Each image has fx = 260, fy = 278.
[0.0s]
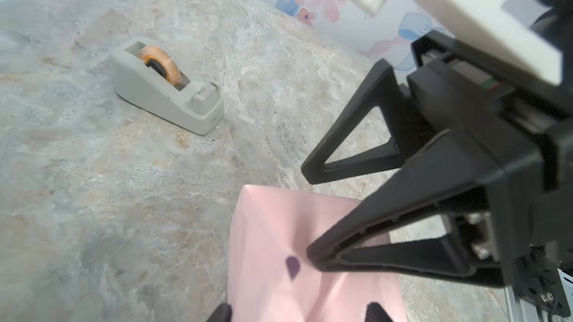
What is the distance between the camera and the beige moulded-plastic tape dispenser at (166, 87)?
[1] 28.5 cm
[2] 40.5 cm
1
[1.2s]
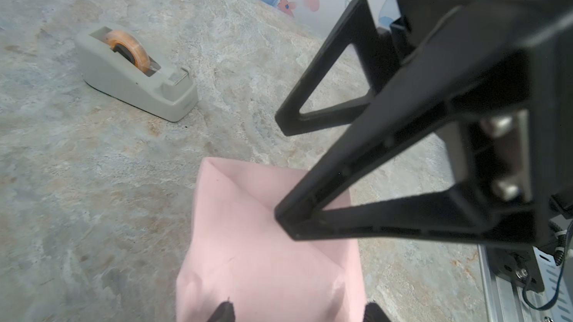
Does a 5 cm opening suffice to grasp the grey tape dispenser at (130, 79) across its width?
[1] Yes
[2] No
2
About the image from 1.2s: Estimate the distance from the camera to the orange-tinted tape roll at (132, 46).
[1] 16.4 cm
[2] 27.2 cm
2
